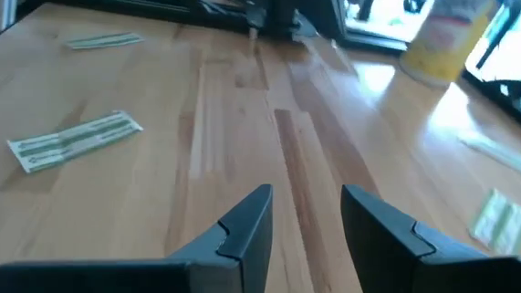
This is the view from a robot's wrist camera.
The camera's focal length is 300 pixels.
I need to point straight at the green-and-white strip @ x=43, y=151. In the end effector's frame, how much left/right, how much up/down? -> left: 20.0 centimetres; down: 3.1 centimetres
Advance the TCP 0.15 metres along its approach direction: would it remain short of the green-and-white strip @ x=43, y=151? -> no
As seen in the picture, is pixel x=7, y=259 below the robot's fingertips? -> yes
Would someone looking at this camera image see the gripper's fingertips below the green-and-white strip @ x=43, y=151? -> yes
